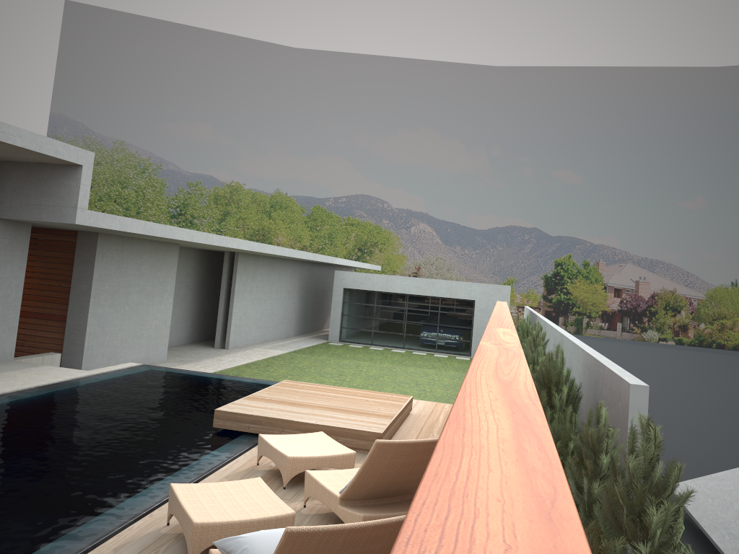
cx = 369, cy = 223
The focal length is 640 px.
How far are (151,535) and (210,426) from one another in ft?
10.5

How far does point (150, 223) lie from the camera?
39.1 feet

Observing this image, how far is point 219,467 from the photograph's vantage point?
6.16m

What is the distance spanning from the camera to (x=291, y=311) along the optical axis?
81.9 ft

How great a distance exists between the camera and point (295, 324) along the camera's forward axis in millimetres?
25617

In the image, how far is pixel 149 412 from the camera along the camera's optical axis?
26.5 ft

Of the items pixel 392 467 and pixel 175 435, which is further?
pixel 175 435

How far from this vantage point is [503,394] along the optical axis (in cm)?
121

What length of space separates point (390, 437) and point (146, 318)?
9.02 m

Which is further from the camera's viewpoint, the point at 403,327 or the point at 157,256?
the point at 403,327

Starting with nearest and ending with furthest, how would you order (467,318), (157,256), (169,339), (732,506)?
(732,506), (157,256), (169,339), (467,318)

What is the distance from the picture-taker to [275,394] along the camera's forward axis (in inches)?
340

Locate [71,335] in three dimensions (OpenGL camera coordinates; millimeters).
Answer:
(-5940, -2227, -12725)

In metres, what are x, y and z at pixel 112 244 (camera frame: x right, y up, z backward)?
(-5.36, -0.43, -13.32)

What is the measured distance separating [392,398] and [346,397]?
27.2 inches

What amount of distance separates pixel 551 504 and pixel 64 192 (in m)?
10.6

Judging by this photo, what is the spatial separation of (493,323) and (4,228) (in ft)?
31.3

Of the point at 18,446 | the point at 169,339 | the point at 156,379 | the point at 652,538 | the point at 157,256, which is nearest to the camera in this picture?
the point at 652,538

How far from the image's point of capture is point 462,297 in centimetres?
2405

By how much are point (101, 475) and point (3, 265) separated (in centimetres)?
623

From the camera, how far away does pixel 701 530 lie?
8181 millimetres

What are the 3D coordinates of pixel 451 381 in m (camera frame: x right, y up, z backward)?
(2.21, -4.25, -17.19)

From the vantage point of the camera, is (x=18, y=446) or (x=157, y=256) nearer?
(x=18, y=446)
